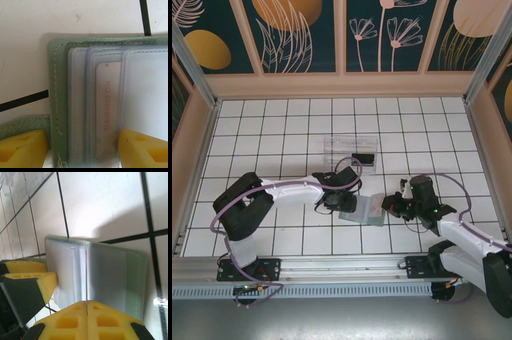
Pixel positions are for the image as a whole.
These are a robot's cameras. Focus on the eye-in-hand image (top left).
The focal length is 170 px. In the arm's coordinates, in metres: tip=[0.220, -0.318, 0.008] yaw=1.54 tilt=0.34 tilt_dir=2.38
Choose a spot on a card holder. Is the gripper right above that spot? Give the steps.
Card holder: at (58, 100)
Spot straight below the gripper: (81, 137)
Error right in the image: about -0.012 m
Error up in the image: about 0.024 m
Image right, in the arm's axes = (cos(yaw), sin(yaw)) = (cos(1.54), sin(1.54)) = (0.031, 1.000)
Image up, in the arm's axes = (-sin(yaw), cos(yaw)) = (-1.000, 0.031)
Move = error right * image right + error up * image up = -0.012 * (0.031, 1.000) + 0.024 * (-1.000, 0.031) = (-0.024, -0.011) m
New position = tip + move = (0.220, -0.318) + (-0.024, -0.011) = (0.196, -0.329) m
Distance to move = sqrt((-0.024)^2 + (-0.011)^2) = 0.026 m
Lined up (within 0.02 m)? 0.026 >= 0.02, so no
